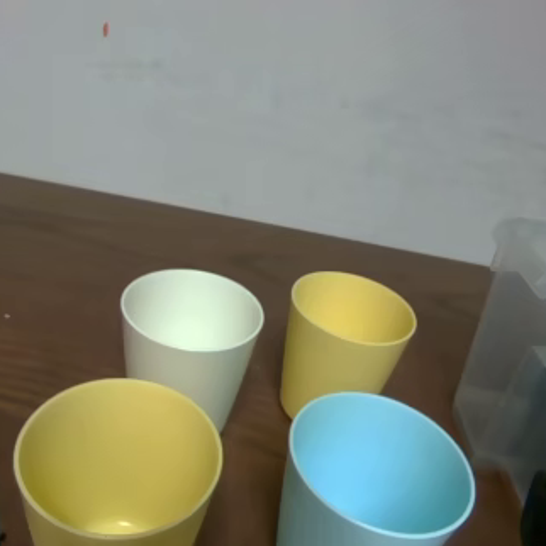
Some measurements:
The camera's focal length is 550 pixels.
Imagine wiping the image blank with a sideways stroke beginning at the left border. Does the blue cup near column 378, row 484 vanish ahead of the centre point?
no
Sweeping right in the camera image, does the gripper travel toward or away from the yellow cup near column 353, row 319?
toward
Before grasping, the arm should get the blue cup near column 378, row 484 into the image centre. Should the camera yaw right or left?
right
